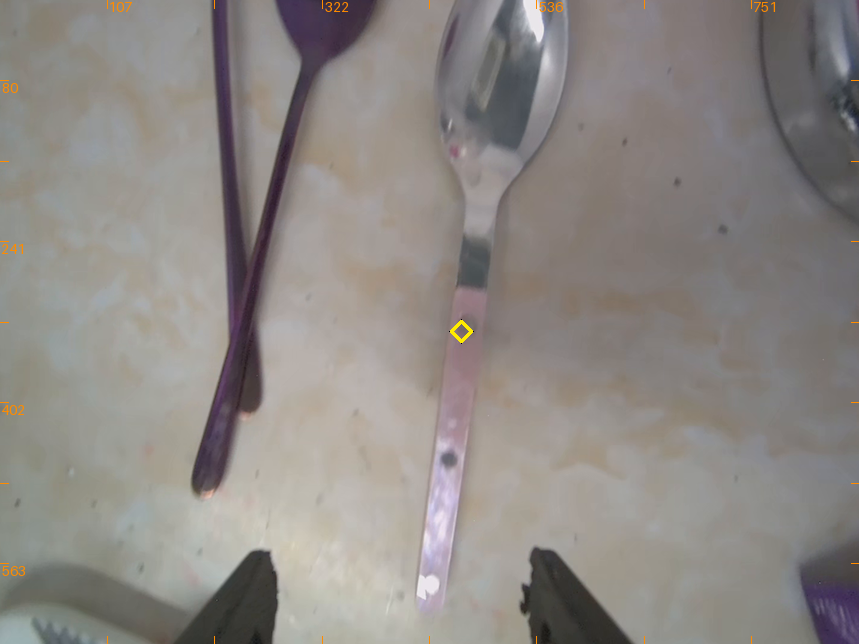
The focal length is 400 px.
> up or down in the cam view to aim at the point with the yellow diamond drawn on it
up
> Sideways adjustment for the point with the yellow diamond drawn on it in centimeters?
1.3 right
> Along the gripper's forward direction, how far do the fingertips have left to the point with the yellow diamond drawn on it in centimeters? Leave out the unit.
6.7
